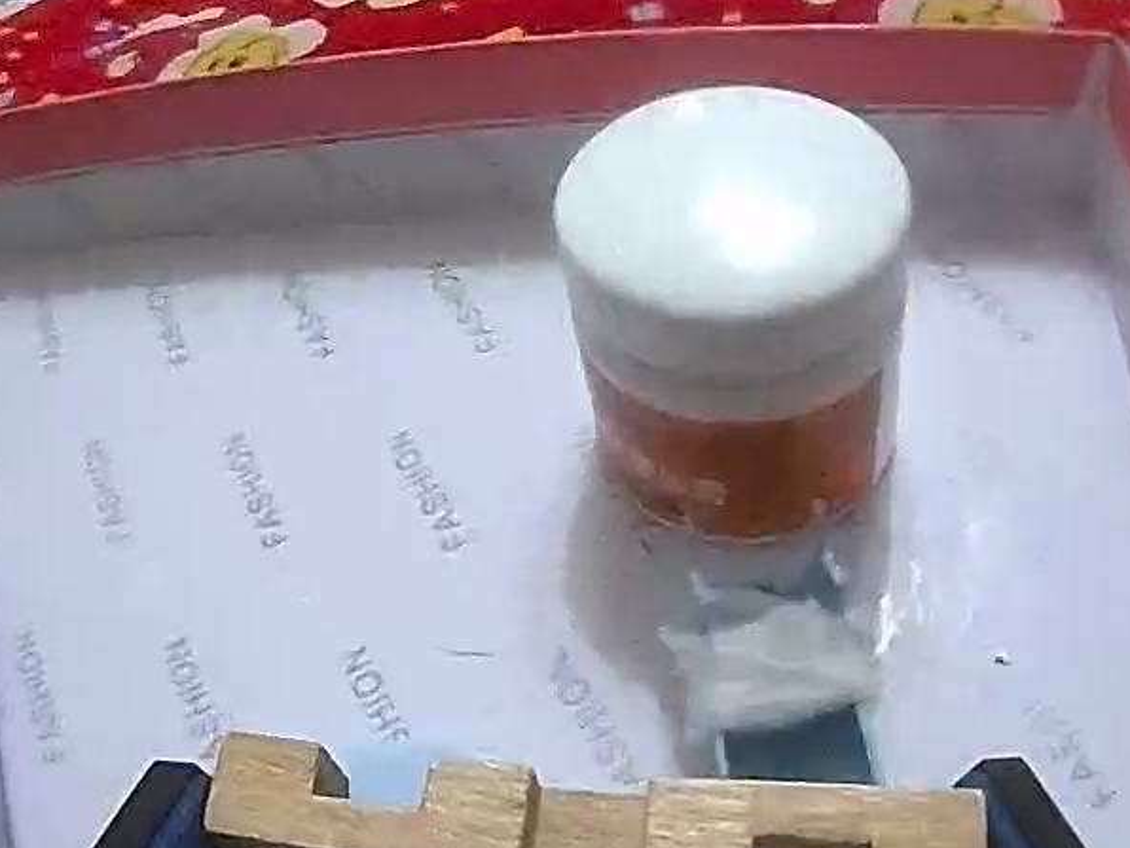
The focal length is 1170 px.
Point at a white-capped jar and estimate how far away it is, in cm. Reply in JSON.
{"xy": [736, 226], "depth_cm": 12.3}
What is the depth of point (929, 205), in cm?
17.7
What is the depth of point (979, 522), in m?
0.148
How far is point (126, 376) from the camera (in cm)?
18.6
